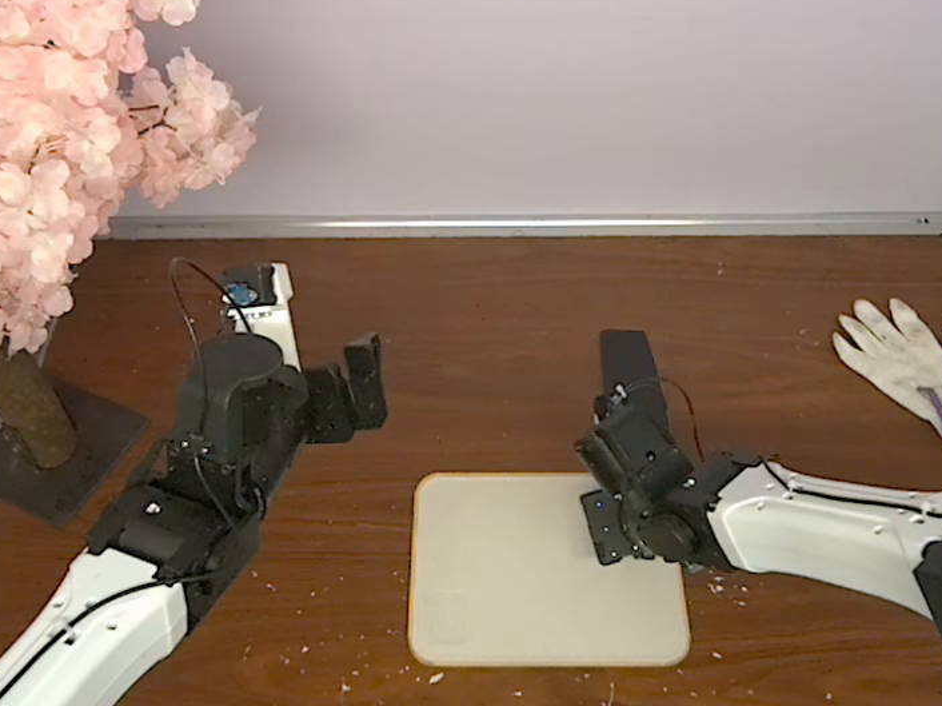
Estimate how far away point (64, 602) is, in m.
0.523
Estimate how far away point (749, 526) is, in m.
0.637
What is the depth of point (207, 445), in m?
0.587
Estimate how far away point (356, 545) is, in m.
0.964
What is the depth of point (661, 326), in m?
1.132
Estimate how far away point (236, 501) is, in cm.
60.0
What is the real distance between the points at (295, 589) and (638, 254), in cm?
58.5
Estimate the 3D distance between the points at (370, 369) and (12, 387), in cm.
40.7
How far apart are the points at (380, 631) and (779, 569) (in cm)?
41.4
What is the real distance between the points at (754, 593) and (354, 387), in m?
0.458
